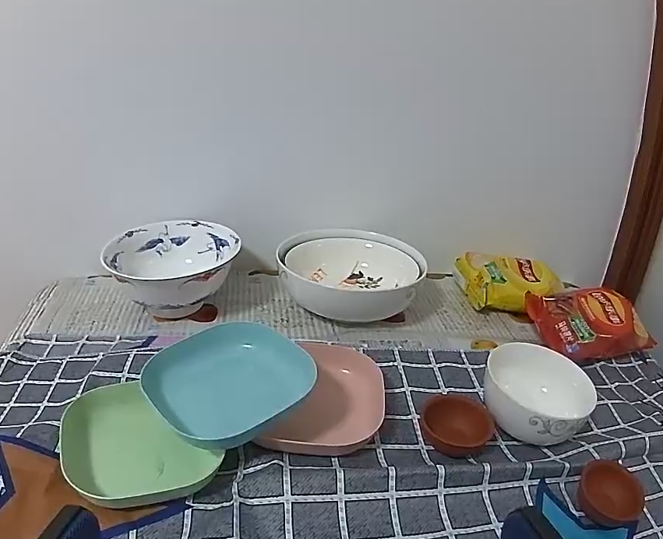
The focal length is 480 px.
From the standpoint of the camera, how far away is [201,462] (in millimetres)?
360

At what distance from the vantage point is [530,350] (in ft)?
1.597

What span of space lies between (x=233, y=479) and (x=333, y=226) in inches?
17.08

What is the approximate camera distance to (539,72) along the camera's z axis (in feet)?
2.154

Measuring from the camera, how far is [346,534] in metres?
0.322

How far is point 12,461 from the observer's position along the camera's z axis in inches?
12.60

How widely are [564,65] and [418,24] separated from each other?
0.246 m

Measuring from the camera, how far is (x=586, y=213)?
76.6 centimetres

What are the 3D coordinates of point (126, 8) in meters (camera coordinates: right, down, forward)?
(-0.260, -0.369, 0.539)

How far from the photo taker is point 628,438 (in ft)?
1.346

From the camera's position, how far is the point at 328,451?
1.251 feet

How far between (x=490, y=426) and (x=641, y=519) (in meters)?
0.183

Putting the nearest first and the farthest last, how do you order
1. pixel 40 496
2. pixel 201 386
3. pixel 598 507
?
1. pixel 40 496
2. pixel 598 507
3. pixel 201 386

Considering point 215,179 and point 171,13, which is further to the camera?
point 215,179

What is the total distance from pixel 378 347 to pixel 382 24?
439mm

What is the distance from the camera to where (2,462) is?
0.317 meters

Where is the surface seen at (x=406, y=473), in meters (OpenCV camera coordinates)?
(0.062, 0.162, 0.359)

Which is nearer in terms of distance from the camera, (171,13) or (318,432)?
(318,432)

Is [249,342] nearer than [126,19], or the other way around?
[249,342]

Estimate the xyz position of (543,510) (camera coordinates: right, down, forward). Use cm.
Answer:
(19.2, 20.1, 35.3)

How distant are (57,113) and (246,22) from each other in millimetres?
286

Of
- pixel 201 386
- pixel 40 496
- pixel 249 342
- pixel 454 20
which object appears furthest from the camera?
pixel 454 20

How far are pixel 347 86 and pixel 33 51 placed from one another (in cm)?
44.3
